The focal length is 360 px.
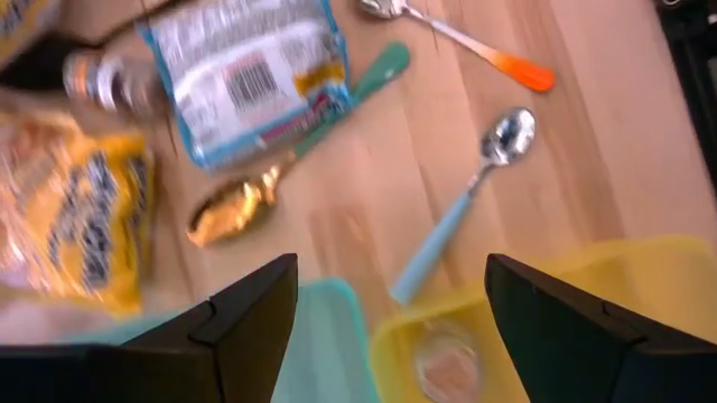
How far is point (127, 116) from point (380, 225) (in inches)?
7.74

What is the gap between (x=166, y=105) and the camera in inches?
10.27

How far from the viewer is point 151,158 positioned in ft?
0.863

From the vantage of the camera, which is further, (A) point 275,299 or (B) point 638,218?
(B) point 638,218

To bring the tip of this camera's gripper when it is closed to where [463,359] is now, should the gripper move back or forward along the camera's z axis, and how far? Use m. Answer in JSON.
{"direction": "forward", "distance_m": 0.086}

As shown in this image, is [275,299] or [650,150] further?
[650,150]

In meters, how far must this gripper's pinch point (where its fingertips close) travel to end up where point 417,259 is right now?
0.151

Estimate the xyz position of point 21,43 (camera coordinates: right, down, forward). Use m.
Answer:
(-0.244, -0.117, 0.259)

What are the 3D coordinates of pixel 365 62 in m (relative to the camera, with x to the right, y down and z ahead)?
(0.003, -0.106, 0.267)

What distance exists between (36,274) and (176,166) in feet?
0.371

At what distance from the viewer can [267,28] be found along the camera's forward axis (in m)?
0.224

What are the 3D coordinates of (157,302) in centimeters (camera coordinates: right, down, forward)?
(-15.5, 7.4, 27.3)

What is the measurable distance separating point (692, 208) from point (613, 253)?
0.061 meters

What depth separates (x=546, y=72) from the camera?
253mm

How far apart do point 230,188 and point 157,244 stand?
0.080 metres

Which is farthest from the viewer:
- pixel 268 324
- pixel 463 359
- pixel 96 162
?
pixel 96 162

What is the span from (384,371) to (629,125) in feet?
0.796

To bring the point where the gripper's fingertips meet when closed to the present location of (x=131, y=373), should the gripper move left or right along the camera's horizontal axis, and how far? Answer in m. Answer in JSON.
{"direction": "left", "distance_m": 0.035}

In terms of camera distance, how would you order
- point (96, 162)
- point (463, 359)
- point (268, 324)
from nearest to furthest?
point (268, 324) < point (463, 359) < point (96, 162)

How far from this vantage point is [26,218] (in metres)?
0.233

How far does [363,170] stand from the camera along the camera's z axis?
0.867 ft

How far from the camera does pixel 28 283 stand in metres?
0.242

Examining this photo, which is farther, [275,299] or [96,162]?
[96,162]

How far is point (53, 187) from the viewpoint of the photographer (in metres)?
0.237

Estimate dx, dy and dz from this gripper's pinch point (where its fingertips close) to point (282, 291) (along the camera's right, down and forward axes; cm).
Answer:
(-2.9, 0.2, -2.0)

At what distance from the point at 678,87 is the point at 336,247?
26.3cm

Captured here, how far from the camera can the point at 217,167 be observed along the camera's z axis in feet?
0.818
